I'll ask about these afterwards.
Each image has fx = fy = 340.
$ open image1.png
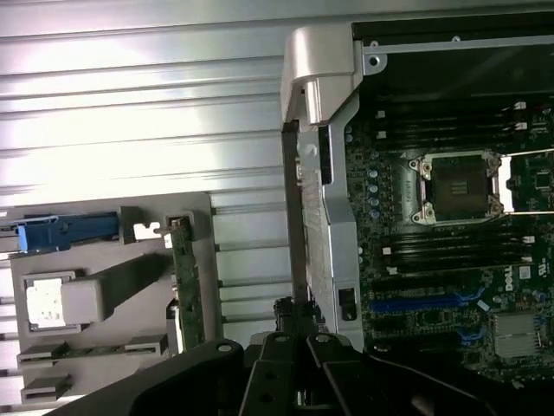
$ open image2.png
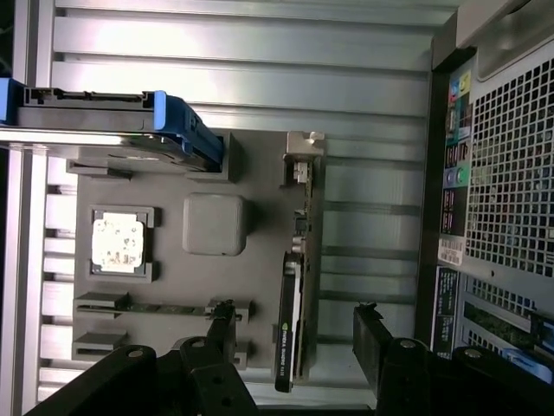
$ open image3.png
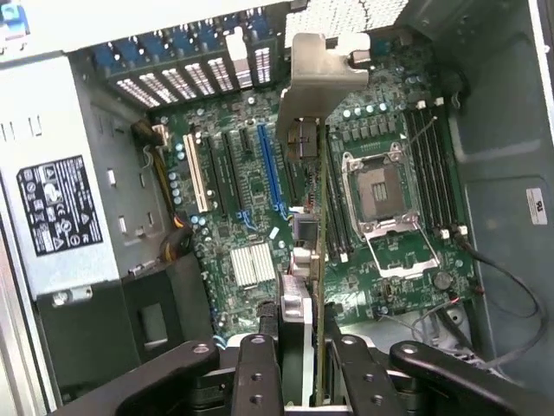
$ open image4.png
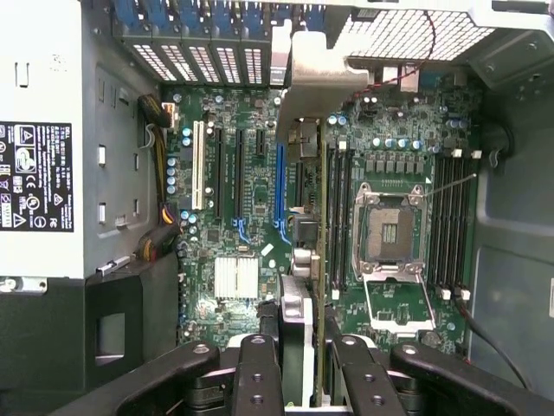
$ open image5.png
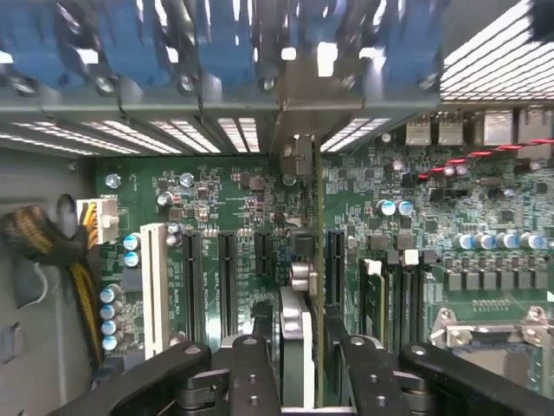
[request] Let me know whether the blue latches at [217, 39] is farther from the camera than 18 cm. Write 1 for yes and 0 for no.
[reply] 0
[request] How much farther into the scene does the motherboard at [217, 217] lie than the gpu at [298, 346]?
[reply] Roughly 7.6 cm farther from the camera.
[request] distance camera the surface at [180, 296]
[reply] The surface at [180, 296] sits about 19.8 cm away.
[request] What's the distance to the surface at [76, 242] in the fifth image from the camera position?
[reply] Approximately 14.5 cm.
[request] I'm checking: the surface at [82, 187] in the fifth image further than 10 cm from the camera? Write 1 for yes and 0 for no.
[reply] 1
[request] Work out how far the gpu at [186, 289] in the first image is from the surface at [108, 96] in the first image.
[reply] About 22.8 cm apart.
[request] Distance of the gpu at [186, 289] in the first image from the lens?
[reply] About 30.7 cm.
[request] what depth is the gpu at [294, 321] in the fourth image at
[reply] It's about 12.0 cm away.
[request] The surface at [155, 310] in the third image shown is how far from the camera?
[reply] Close to 26.4 cm.
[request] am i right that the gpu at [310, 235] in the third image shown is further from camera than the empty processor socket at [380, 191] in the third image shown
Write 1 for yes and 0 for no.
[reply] 0
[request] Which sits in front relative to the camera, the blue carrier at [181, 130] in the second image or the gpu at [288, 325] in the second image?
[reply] I'd say the blue carrier.
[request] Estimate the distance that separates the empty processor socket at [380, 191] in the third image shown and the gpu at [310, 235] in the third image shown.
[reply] I'd say 27.1 cm.
